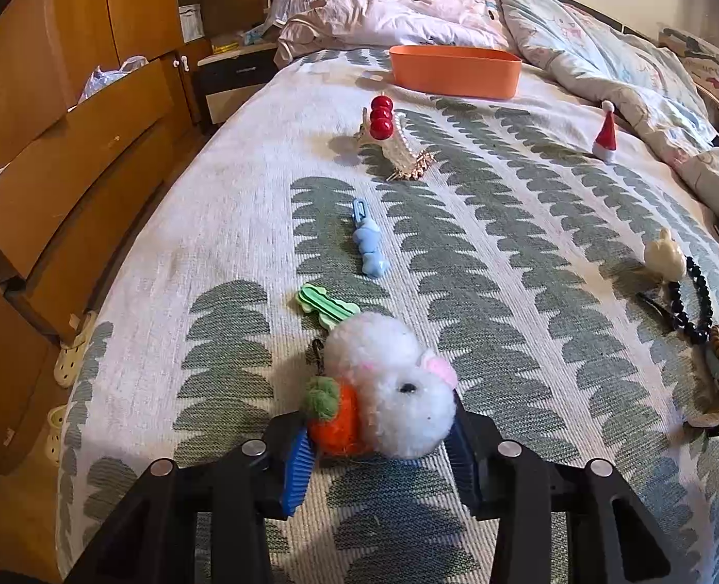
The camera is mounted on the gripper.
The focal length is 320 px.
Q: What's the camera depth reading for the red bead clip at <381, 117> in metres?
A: around 0.232 m
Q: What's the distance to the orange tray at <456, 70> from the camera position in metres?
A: around 0.351 m
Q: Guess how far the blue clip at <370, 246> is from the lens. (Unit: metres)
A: around 0.175 m
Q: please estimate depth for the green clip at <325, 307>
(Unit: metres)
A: around 0.147 m
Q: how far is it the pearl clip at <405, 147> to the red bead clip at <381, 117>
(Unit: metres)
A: around 0.034 m
